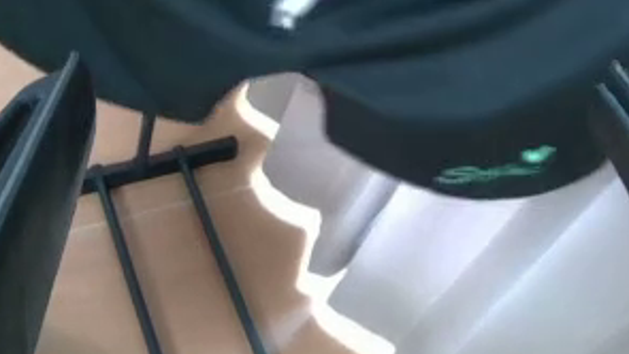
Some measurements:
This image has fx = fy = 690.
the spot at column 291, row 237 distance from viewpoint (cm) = 137.8
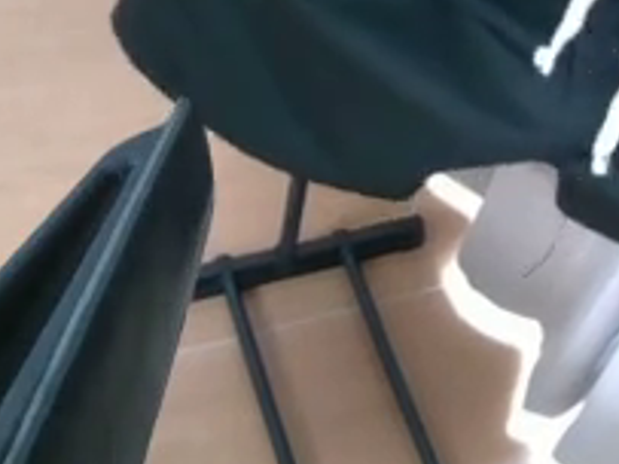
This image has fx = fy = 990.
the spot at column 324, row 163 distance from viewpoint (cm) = 64.2
